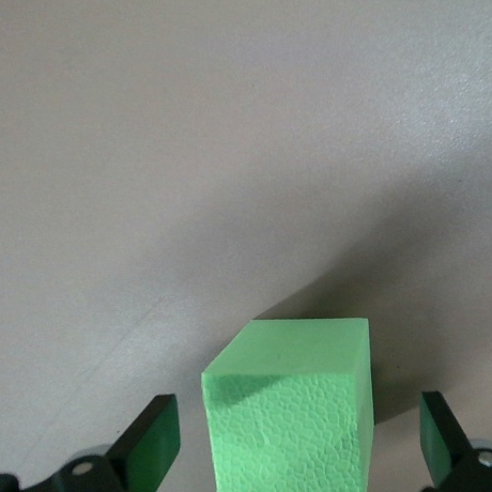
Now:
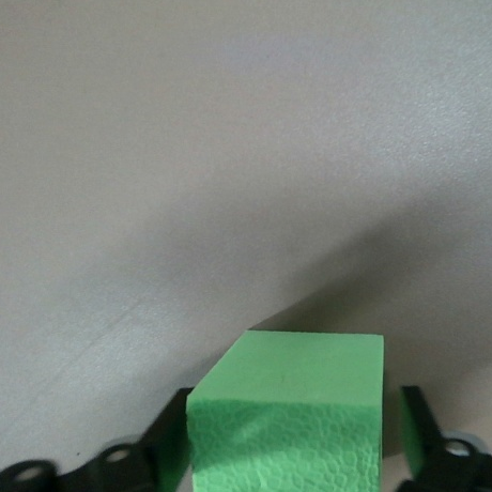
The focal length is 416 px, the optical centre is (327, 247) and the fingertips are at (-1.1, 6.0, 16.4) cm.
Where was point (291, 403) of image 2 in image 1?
[283, 375]
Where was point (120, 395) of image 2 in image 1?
[149, 380]
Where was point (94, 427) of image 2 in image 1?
[130, 408]
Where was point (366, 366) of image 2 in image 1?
[349, 343]
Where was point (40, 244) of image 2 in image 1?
[73, 256]
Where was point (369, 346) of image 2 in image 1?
[354, 327]
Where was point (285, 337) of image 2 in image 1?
[283, 324]
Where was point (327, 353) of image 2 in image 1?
[318, 335]
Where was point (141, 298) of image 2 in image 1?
[161, 298]
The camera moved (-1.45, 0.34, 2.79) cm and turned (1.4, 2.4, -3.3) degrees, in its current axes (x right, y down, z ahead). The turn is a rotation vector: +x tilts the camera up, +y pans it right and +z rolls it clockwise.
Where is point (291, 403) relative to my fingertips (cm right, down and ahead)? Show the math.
In image 1: (283, 375)
Lens distortion: small
With the camera's turn undone = (283, 375) rotated by (-1.4, -2.4, 3.3) degrees = (257, 384)
Shift in x = 257 - 291 = -34 px
Pixels from centre = 257 - 327 = -70 px
Depth = (focal length · move right - pixels from centre · move ahead) / shift = (416 · (-1.45) - (-70) · 2.79) / (-34) = (-603.2 - (-195.3)) / (-34) = -407.9 / (-34) = 12.0 cm
Right of the camera = (x - centre x) · depth / focal length = (291 - 327) · 12.0 / 416 = -1.0 cm
Down from the camera = (y - centre y) · depth / focal length = (403 - 247) · 12.0 / 416 = 4.5 cm
Offset = (right, down, depth) - fingertips = (-1.0, 4.5, 12.0) - (-1.1, 6.0, 16.4) = (0.1, -1.5, -4.4) cm
If I closed now, would that point be between the fingertips? no
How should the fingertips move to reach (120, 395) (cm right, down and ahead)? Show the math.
In image 1: (149, 380)
Lens distortion: small
With the camera's turn undone = (149, 380) rotated by (-1.4, -2.4, 3.3) degrees = (119, 383)
Shift in y = 383 - 395 = -12 px
Pixels from centre = 383 - 247 = 136 px
Depth = (focal length · move down - pixels from centre · move ahead) / shift = (416 · 0.34 - 136 · 2.79) / (-12) = (141.44 - 379.44) / (-12) = -238 / (-12) = 19.8 cm
Right of the camera ≈ -10.0 cm
Down from the camera ≈ 7.1 cm
Offset = (right, down, depth) - fingertips = (-10.0, 7.1, 19.8) - (-1.1, 6.0, 16.4) = (-8.9, 1.1, 3.4) cm
If I closed now, would that point be between the fingertips? no
